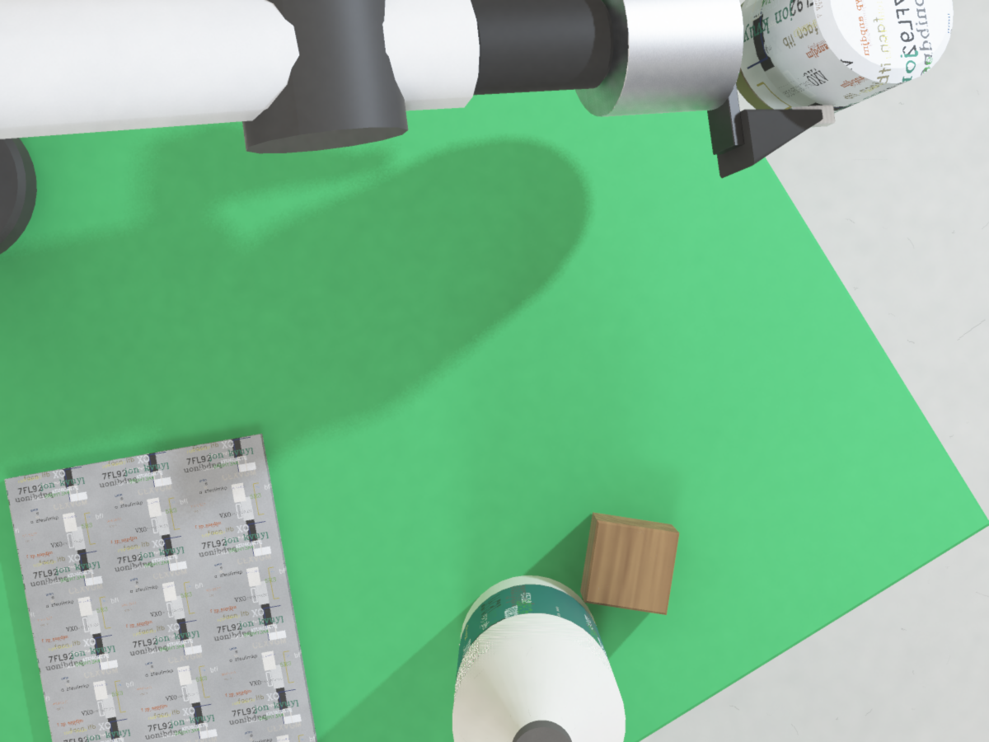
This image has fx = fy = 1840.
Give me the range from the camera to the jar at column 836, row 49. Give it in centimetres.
89 centimeters.
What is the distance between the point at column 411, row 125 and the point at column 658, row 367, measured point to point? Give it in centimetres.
22 centimeters.
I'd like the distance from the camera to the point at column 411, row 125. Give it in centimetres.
116 centimeters.
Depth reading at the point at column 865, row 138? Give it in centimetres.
192 centimeters.
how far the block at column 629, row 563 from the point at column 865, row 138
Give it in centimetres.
93 centimeters.
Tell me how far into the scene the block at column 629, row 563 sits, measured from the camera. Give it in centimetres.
112 centimeters.
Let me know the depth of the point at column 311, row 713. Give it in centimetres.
117 centimeters.
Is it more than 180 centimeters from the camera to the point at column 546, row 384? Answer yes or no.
No.
